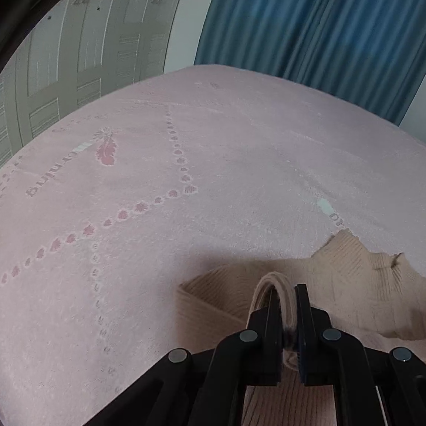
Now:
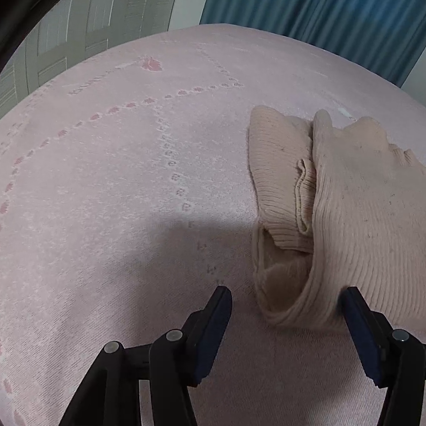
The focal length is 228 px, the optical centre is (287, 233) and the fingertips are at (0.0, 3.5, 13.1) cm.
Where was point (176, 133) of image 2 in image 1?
[110, 298]
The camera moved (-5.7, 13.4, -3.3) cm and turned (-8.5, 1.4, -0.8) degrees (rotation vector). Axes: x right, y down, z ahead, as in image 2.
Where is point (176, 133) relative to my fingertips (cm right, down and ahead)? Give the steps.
Match in image 1: (110, 298)
Lens distortion: too large to triangulate
Depth ≈ 19.1 cm
Right of the camera ≈ -10.9 cm
Down from the camera ≈ -9.9 cm
From the fingertips = (right, down, depth) - fingertips = (-10.9, -9.9, 19.1) - (0.0, 3.5, 13.1) = (-10.9, -13.4, 6.0) cm
Is that point where the fingertips would close? no
